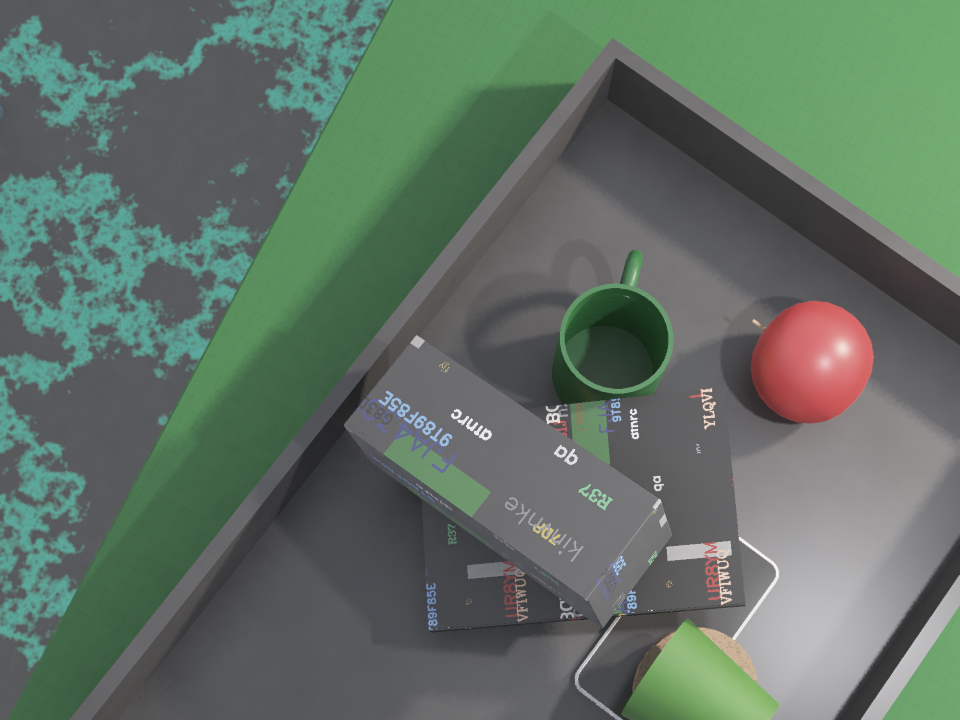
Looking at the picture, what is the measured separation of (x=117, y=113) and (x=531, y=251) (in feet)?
3.524

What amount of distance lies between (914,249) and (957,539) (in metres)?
0.199

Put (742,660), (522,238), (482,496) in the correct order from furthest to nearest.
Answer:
(522,238) → (742,660) → (482,496)

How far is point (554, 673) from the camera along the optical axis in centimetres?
114.6

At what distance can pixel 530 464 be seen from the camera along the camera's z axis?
103.4 centimetres

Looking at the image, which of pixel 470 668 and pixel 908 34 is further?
pixel 908 34

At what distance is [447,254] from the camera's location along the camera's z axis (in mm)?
1141

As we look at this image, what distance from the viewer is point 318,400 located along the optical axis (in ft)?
3.912

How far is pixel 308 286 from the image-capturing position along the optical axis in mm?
1212

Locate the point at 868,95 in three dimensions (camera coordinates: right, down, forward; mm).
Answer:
(281, -191, 1252)

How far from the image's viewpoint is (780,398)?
1136 millimetres

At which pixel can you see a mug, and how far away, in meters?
(612,342), 1.198 meters

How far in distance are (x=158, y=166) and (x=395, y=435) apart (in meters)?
1.162

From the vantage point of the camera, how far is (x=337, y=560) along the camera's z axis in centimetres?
116.3

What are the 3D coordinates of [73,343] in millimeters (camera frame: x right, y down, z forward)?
(-487, -20, 2075)

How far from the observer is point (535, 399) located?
1191 millimetres

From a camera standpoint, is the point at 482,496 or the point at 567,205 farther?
the point at 567,205

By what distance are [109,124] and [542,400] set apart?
3.684 feet
